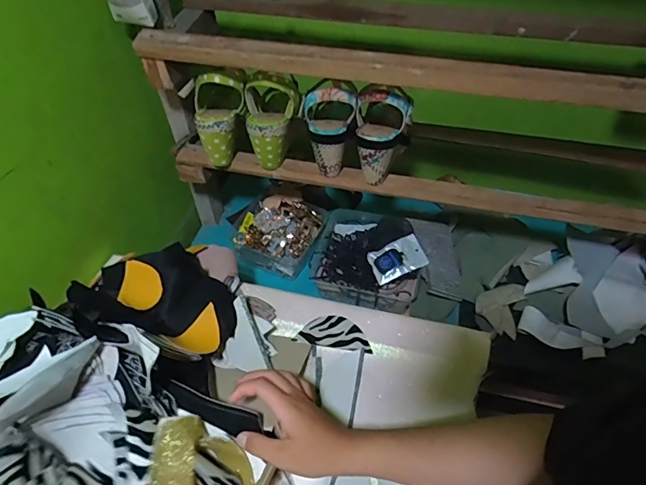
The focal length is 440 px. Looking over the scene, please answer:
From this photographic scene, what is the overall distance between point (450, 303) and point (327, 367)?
301 mm

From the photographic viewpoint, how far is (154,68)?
0.63m

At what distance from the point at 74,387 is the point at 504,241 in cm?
77.0

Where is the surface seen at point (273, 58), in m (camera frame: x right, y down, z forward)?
(-0.064, -0.239, 0.577)

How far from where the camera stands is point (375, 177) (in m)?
0.68

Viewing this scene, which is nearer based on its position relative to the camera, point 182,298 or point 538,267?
point 182,298

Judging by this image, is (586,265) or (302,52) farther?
(586,265)

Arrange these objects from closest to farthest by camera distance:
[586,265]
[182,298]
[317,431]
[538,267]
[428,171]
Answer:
1. [317,431]
2. [182,298]
3. [586,265]
4. [538,267]
5. [428,171]

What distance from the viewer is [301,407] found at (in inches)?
17.36

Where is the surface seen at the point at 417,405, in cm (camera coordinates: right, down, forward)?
(12.6, 21.7, 59.0)

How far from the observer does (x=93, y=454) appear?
1.477ft

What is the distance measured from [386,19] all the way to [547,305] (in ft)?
1.84

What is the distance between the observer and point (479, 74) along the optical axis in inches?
20.37

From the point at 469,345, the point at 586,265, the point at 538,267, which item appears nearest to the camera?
the point at 469,345

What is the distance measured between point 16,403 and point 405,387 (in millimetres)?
441

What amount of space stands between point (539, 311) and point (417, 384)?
1.091 feet

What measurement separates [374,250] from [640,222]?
16.49 inches

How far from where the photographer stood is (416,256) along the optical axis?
2.676 ft

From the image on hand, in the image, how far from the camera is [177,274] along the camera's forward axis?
22.45 inches

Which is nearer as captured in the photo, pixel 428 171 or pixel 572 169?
pixel 572 169

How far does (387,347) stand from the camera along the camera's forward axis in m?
0.64

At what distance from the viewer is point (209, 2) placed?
697 mm

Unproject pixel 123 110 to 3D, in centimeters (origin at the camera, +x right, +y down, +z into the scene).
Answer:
(-32.1, -21.3, 71.2)
